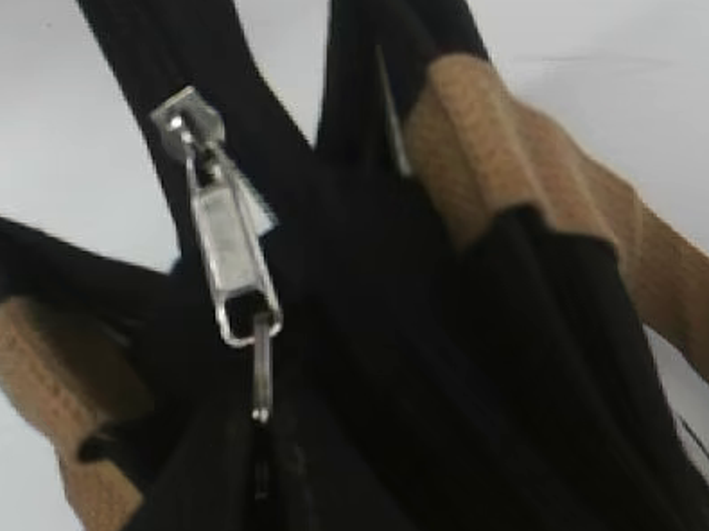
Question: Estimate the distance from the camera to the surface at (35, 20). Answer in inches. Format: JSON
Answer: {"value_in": 13.9}

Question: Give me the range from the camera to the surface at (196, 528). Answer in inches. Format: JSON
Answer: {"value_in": 3.2}

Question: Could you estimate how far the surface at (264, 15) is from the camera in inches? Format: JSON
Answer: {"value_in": 13.5}

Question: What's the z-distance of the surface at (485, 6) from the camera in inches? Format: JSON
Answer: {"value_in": 13.2}

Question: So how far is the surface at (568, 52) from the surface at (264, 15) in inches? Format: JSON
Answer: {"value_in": 4.5}

